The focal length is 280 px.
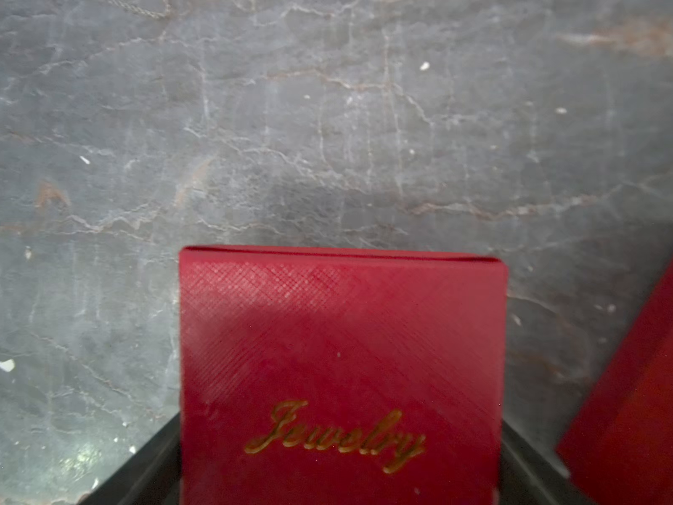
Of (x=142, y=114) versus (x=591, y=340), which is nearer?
(x=591, y=340)

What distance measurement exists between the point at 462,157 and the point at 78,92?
0.17m

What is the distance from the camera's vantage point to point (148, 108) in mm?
120

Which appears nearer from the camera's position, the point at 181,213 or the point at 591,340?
the point at 591,340

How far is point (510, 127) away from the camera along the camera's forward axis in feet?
0.32

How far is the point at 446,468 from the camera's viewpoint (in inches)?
2.71

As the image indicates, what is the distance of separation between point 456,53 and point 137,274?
0.15 meters

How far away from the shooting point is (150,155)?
12.1 cm

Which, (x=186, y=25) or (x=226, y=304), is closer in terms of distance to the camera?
(x=226, y=304)

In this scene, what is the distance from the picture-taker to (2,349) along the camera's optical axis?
13.8cm

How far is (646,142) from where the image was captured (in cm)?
8.9

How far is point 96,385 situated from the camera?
0.13 metres

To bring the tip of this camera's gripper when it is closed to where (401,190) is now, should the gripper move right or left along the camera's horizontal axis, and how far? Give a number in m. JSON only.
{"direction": "right", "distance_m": 0.024}

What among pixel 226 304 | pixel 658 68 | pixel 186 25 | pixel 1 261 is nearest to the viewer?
pixel 226 304

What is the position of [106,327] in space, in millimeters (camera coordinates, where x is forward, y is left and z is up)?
(126, 105, -32)

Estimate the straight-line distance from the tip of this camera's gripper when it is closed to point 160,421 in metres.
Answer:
0.08

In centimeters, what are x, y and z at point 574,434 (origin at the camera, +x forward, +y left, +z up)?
(9.1, -7.5, -5.4)

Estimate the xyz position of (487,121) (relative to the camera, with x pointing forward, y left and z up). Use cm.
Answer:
(9.7, -5.2, 4.2)

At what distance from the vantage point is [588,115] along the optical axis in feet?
0.30

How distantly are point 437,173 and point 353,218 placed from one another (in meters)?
0.03

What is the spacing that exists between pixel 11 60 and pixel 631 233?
0.27 metres

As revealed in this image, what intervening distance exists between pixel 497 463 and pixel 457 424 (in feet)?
0.05

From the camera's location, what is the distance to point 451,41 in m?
0.10

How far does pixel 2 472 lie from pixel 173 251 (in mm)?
145

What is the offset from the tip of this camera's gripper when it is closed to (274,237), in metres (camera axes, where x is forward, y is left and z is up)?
(0.016, 0.024, 0.056)

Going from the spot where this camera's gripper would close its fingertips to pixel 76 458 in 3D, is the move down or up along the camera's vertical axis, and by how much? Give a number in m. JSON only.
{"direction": "down", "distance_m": 0.040}

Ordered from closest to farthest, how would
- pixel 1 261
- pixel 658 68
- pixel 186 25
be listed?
pixel 658 68, pixel 186 25, pixel 1 261
